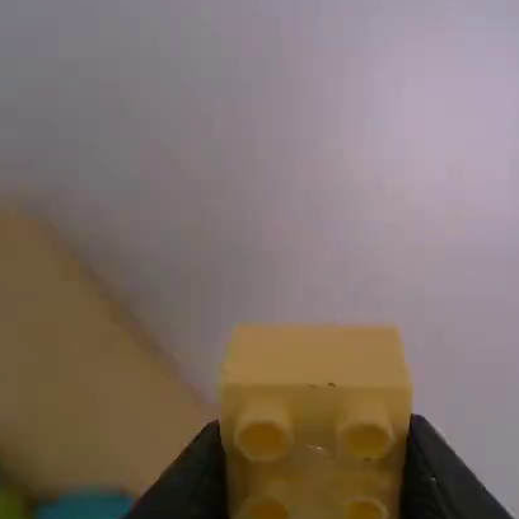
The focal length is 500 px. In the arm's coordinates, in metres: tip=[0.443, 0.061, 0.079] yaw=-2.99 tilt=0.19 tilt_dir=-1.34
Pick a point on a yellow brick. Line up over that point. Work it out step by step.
Yellow brick: pixel (316, 368)
Where the gripper would land: (316, 445)
Offset right in the image ≈ 0.000 m
Offset up in the image ≈ 0.019 m
Image right, in the arm's axes = (cos(yaw), sin(yaw)) = (cos(-2.99), sin(-2.99)) = (-0.989, -0.151)
Image up, in the arm's axes = (-sin(yaw), cos(yaw)) = (0.151, -0.989)
Move = offset right × image right + offset up × image up = 0.000 × (-0.989, -0.151) + 0.019 × (0.151, -0.989) = (0.003, -0.019) m
Target = tip + move = (0.443, 0.061) + (0.003, -0.019) = (0.446, 0.042) m
Distance to move = √(0.003² + (-0.019)²) = 0.019 m
Lined up already (within 0.02 m)? 0.019 < 0.02, so yes
